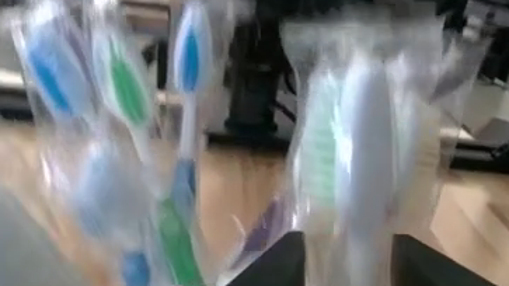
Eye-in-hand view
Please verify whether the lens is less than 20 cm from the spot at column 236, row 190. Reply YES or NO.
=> NO
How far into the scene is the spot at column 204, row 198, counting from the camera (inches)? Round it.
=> 17 in, roughly.
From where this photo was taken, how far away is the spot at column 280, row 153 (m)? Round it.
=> 0.55 m from the camera.
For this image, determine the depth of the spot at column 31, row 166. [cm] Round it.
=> I'd estimate 45 cm.
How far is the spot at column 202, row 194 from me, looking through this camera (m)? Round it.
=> About 0.43 m.
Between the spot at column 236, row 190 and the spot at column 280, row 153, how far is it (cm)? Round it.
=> 12 cm
